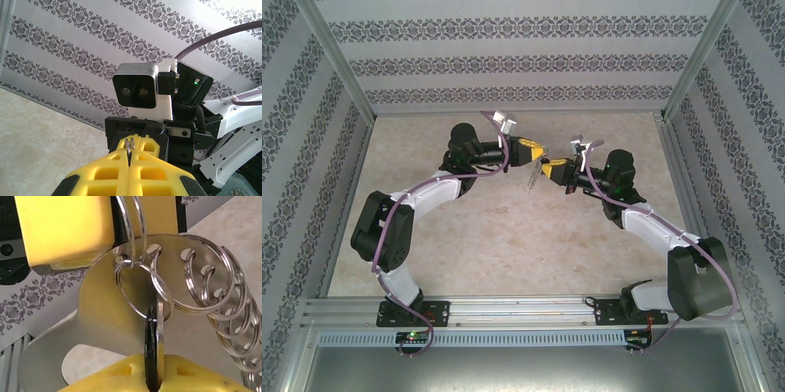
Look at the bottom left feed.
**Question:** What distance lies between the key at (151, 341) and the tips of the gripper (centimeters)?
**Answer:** ~2.0 centimeters

